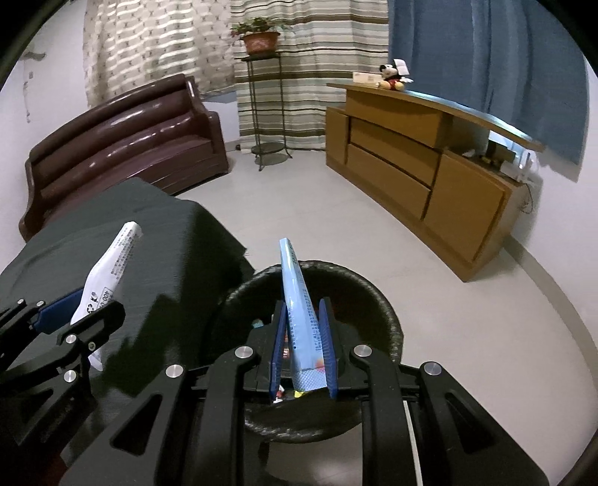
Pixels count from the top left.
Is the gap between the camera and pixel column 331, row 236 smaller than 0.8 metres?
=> No
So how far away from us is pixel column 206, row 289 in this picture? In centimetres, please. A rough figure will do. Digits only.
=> 24
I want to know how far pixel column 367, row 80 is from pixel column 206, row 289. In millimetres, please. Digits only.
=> 1391
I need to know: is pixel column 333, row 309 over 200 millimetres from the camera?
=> Yes
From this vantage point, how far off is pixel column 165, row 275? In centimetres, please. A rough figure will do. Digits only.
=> 19
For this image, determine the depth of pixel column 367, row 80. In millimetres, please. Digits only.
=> 1022
